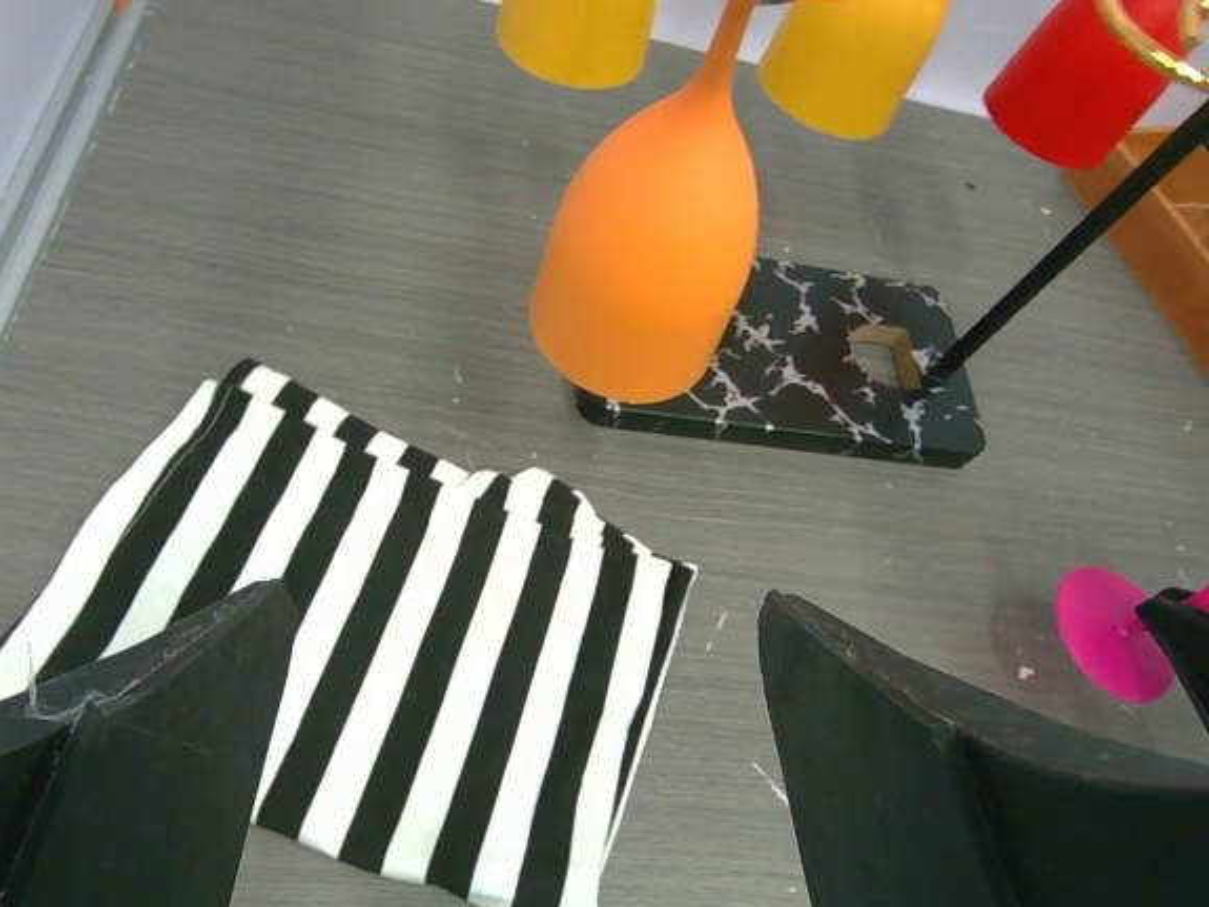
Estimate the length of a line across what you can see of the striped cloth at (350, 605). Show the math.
True size: about 20.1 cm
Endpoints: (267, 825), (411, 446)
Size in the image = sqrt((411 - 267)^2 + (825 - 446)^2) = 405 px
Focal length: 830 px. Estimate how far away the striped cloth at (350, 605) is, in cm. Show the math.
Depth = focal length * true size / size in the image = 830 * 20.1 / 405 = 41.2 cm
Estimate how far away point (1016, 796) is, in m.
0.071
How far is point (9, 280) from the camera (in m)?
0.452
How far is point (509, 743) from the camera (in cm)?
38.3
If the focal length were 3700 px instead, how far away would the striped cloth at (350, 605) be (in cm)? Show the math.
Depth = focal length * true size / size in the image = 3700 * 20.1 / 405 = 183.6 cm
